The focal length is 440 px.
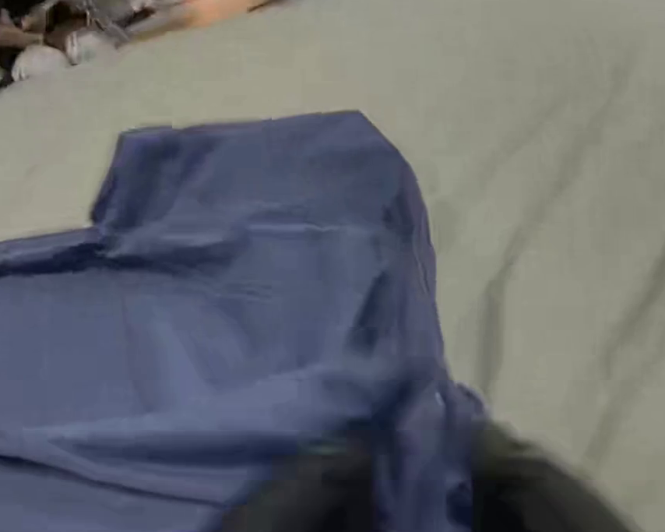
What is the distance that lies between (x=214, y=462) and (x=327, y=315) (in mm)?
62

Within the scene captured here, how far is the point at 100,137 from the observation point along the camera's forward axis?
446 mm

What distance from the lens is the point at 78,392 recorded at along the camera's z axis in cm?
16.3

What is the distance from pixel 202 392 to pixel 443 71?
0.337m

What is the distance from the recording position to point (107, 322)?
18.5cm

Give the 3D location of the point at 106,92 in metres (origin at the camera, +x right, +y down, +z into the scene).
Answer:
(-0.348, -0.245, 0.582)

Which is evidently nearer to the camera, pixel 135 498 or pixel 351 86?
pixel 135 498

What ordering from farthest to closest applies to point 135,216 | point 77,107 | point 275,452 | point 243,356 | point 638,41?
point 77,107, point 638,41, point 135,216, point 243,356, point 275,452

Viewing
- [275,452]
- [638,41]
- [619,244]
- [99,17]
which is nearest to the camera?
[275,452]

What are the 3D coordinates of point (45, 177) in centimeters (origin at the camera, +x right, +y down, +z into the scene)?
(-31.2, -8.6, 41.2)

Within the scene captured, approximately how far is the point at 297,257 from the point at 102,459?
0.107m

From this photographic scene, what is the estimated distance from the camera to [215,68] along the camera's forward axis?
0.510 meters

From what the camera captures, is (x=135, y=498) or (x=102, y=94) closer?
(x=135, y=498)

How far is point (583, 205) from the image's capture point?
0.211 meters

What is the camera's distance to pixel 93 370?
168mm

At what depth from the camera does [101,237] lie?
21.5 centimetres

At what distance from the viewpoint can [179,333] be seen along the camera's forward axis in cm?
17.0

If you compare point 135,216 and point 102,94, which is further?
point 102,94

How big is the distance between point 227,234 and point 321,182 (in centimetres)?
4.8

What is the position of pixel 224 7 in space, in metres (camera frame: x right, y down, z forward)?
(-0.465, -0.991, 1.530)

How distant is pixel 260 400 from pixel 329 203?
0.093 m

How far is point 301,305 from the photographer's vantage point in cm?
16.1

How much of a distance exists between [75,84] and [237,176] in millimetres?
702
